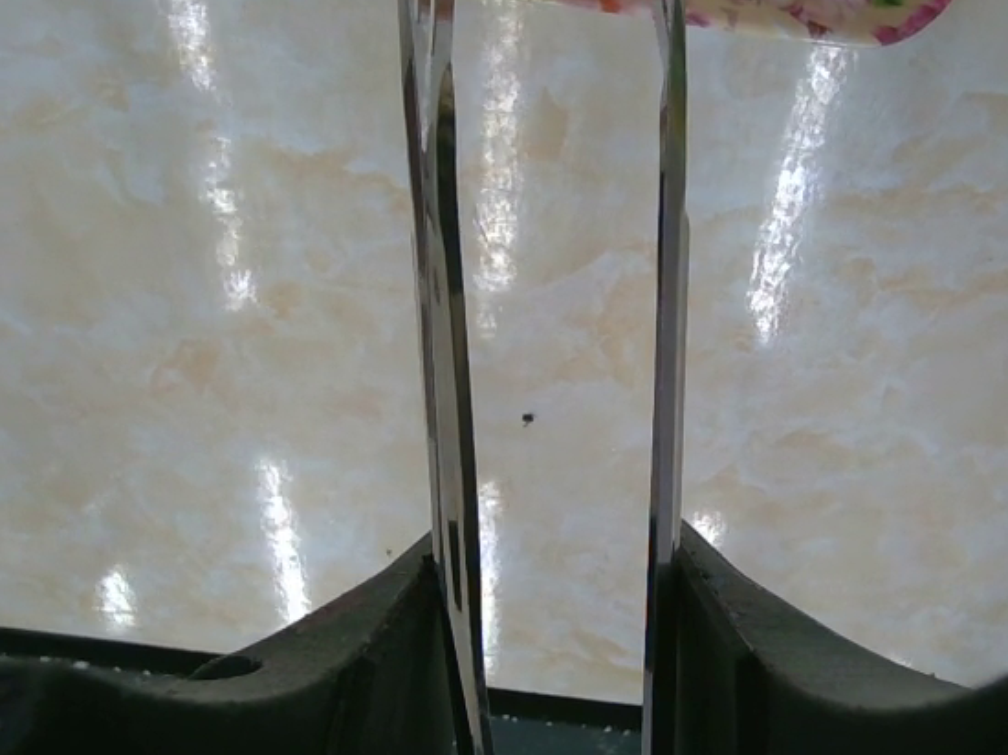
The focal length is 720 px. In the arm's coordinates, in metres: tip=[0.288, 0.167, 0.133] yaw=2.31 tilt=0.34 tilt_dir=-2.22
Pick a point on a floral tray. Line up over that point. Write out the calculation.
Floral tray: pixel (845, 19)
Spot straight below the gripper: (591, 310)
Offset right in the picture: about 0.067 m
Offset up in the picture: about 0.091 m
Picture right, in the arm's axes = (cos(yaw), sin(yaw)) = (cos(2.31), sin(2.31)) = (-0.674, 0.739)
Picture up, in the arm's axes = (-sin(yaw), cos(yaw)) = (-0.739, -0.674)
Move = offset right * picture right + offset up * picture up = 0.067 * (-0.674, 0.739) + 0.091 * (-0.739, -0.674) = (-0.112, -0.012) m
Goal = tip + move = (0.288, 0.167) + (-0.112, -0.012) = (0.176, 0.155) m
Length of the move = sqrt((-0.112)^2 + (-0.012)^2) = 0.113 m
Lined up already (within 0.02 m)? 0.113 >= 0.02, so no
